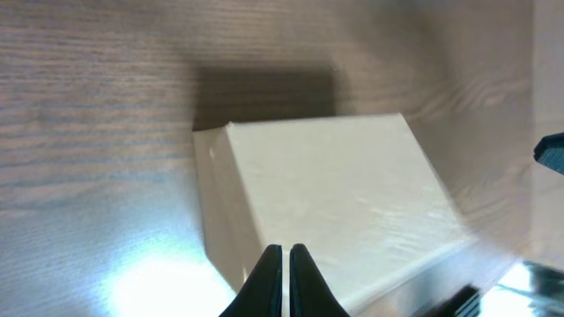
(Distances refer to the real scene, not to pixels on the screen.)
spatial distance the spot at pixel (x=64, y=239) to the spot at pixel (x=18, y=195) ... 2 in
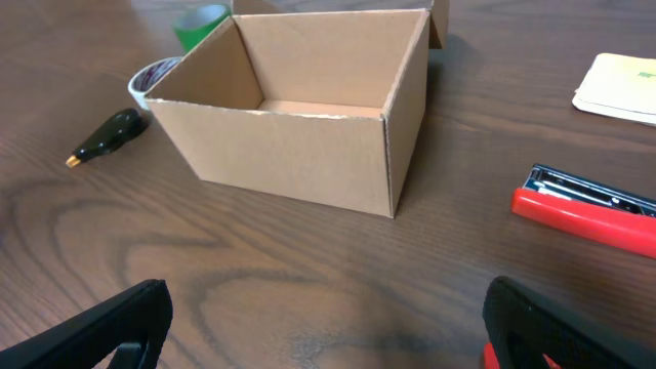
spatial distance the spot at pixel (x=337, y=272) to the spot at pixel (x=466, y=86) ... 9 in
